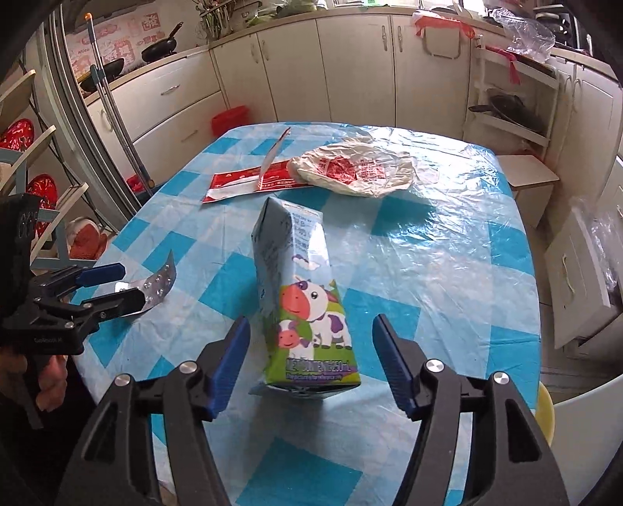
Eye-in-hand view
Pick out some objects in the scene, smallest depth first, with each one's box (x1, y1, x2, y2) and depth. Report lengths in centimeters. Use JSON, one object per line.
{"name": "milk carton", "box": [252, 197, 361, 397], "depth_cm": 9.4}
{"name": "crumpled plastic bag", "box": [287, 137, 417, 198], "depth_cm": 26.4}
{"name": "red trash bin", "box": [211, 105, 250, 138], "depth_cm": 120.3}

